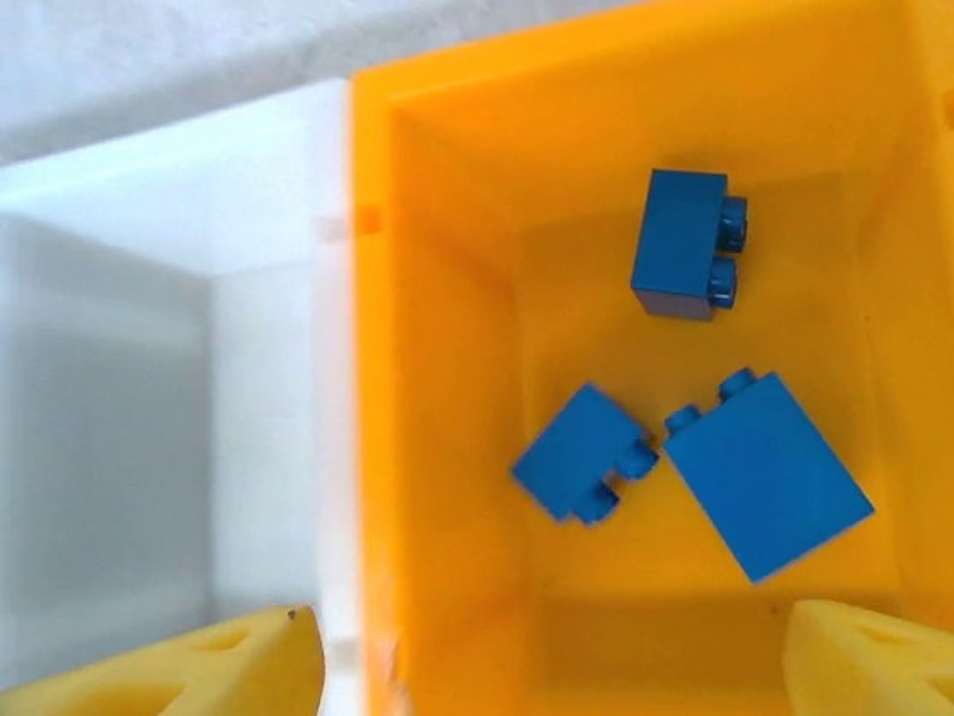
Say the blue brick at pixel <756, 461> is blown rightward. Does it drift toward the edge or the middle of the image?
the edge
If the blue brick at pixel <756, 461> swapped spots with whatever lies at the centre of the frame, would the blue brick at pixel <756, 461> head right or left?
left
